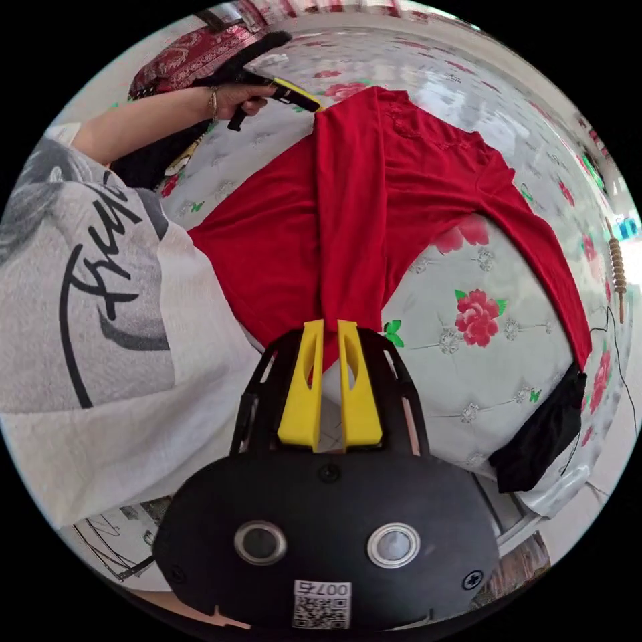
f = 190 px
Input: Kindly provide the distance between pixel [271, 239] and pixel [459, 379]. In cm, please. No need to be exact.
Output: ~44 cm
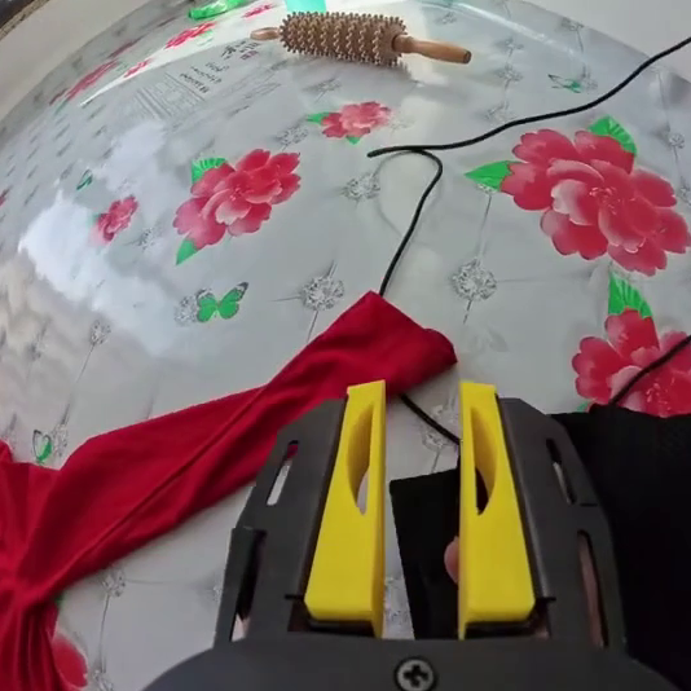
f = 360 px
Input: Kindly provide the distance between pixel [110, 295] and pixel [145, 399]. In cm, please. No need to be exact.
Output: ~20 cm
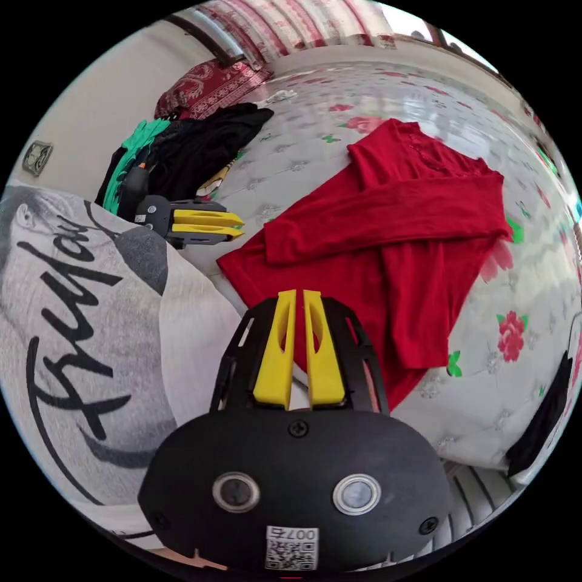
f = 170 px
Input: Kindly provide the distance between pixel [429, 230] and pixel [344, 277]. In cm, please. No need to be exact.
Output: ~20 cm
